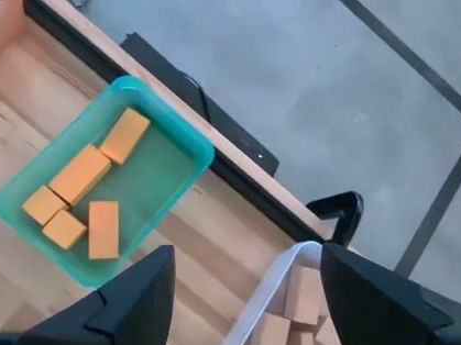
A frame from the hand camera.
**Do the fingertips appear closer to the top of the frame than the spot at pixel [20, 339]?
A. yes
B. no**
A

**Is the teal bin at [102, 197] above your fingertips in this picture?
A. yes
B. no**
A

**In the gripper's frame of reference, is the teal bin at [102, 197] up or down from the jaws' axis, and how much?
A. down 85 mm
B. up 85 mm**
A

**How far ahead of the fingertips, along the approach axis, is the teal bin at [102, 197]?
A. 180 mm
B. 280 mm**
B

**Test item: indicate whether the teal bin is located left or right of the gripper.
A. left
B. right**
A

